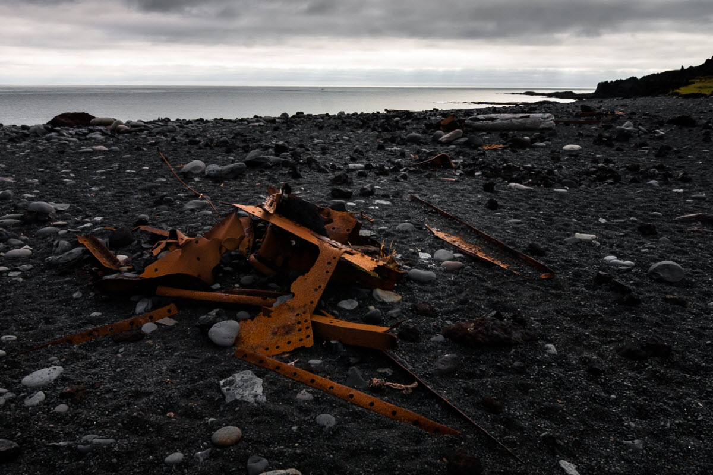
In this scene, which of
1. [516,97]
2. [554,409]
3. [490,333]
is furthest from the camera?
[516,97]

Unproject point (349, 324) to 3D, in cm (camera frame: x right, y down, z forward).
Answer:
(-4, 48, 230)

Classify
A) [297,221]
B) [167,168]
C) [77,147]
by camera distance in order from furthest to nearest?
[77,147], [167,168], [297,221]

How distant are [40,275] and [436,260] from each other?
292cm

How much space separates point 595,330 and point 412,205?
272 centimetres

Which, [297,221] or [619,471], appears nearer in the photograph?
[619,471]

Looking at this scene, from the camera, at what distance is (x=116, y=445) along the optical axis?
1567mm

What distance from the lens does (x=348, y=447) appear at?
5.34ft

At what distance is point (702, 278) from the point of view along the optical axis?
2928 millimetres

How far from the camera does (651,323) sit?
2412 mm

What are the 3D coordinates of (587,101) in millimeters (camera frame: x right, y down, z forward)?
(11859, -7005, 21562)

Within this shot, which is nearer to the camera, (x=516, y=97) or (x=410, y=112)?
(x=410, y=112)

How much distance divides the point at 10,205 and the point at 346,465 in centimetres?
489

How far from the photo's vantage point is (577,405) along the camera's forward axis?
185 centimetres

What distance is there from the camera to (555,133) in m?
9.59

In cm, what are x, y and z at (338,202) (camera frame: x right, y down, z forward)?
(-20, -38, 457)

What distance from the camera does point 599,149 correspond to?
7766mm

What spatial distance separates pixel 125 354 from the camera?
215 cm

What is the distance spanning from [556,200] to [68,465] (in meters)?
5.01

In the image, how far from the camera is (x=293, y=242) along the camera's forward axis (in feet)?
10.3

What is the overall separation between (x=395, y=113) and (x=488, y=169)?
33.9 feet

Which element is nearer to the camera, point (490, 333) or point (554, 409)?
point (554, 409)

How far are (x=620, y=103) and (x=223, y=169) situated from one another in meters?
16.2
